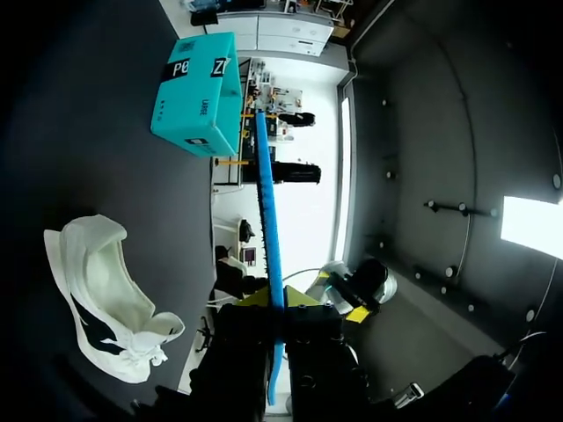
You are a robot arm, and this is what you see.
**Question:** Which object, the surface at (348,132) or the surface at (419,166), has more distance to the camera?
**Answer:** the surface at (348,132)

**Question:** distance camera the surface at (372,201)
Report lengths in m. A rough figure will do.
**Answer:** 3.1 m

**Question:** Let me know the depth of the surface at (233,201). Report lengths in m. A rough figure will do.
**Answer:** 3.1 m

